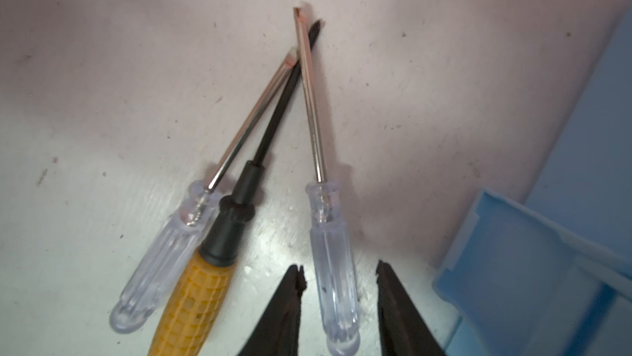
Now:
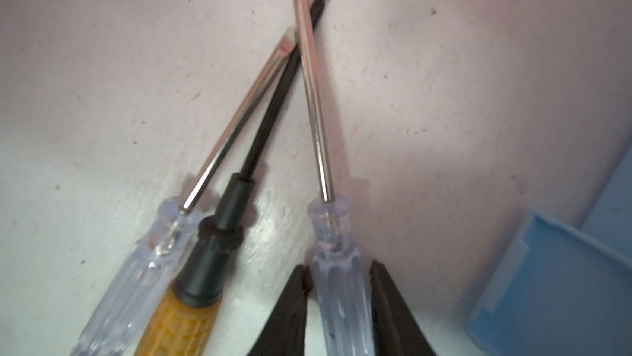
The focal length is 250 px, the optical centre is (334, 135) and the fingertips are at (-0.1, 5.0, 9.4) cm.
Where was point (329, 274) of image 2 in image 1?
[321, 238]
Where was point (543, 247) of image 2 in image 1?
[491, 217]
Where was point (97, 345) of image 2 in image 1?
[134, 301]
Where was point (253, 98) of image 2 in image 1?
[263, 102]
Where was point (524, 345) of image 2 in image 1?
[475, 292]
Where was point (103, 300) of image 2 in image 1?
[141, 263]
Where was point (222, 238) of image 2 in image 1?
[239, 210]
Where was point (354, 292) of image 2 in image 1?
[341, 253]
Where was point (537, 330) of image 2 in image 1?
[484, 279]
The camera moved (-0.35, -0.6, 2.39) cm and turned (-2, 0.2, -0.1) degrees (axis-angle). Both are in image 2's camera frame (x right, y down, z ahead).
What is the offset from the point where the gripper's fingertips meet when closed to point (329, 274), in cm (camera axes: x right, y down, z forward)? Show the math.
Match in image 1: (321, 238)
Lens distortion: small
Corrected for the turn = (321, 238) rotated by (2, -0.2, 0.1) degrees = (320, 228)
Shift in y = 228 - 274 = -46 px
Pixels from centre = 228 - 135 = 93 px
Depth = (focal length · move down - pixels from centre · move ahead) / shift = (250 · (-0.6) - 93 · 2.39) / (-46) = (-150 - 222.27) / (-46) = -372.27 / (-46) = 8.1 cm
Right of the camera ≈ -0.2 cm
Down from the camera ≈ 4.2 cm
Offset = (right, down, depth) - fingertips = (-0.2, 4.2, 8.1) - (-0.1, 5.0, 9.4) = (-0.1, -0.8, -1.3) cm
Would the fingertips close on that exact spot? maybe
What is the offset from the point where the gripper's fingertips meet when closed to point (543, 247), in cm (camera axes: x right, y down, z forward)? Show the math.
Match in image 1: (491, 217)
Lens distortion: small
Corrected for the turn = (491, 217) rotated by (2, -0.2, 0.1) degrees = (488, 208)
Shift in x = 488 - 543 = -55 px
Pixels from centre = 488 - 334 = 154 px
Depth = (focal length · move right - pixels from centre · move ahead) / shift = (250 · (-0.35) - 154 · 2.39) / (-55) = (-87.5 - 368.06) / (-55) = -455.56 / (-55) = 8.3 cm
Right of the camera ≈ 7.0 cm
Down from the camera ≈ 3.5 cm
Offset = (right, down, depth) - fingertips = (7.0, 3.5, 8.3) - (-0.1, 5.0, 9.4) = (7.1, -1.5, -1.1) cm
Would the fingertips close on that exact spot? no
